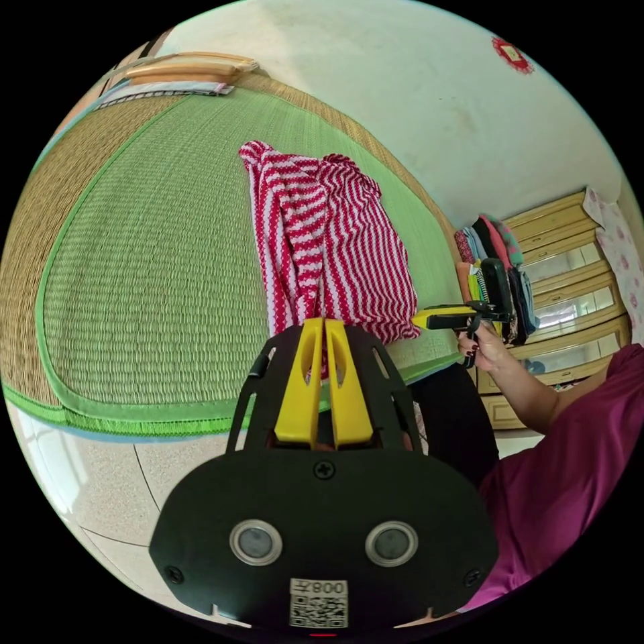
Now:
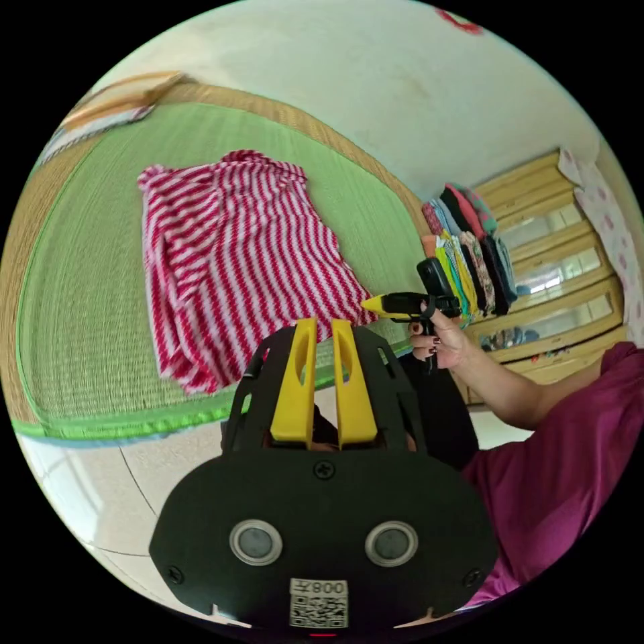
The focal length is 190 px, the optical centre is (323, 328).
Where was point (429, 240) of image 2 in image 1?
[463, 267]
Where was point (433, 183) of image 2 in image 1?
[467, 212]
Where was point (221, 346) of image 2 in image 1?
hidden
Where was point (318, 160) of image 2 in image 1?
[384, 176]
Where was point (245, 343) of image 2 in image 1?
hidden
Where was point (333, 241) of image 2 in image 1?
[406, 256]
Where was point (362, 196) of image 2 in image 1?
[415, 217]
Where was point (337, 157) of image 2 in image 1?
[395, 175]
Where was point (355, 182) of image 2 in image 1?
[409, 202]
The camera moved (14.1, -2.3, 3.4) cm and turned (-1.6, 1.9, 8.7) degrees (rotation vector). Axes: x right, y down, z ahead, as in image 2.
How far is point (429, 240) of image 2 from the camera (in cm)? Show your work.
Same point in image 1: (463, 267)
Lens distortion: too large to triangulate
Depth ≈ 95.4 cm
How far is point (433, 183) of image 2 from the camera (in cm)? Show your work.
Same point in image 1: (467, 212)
Lens distortion: too large to triangulate
Depth ≈ 127.0 cm
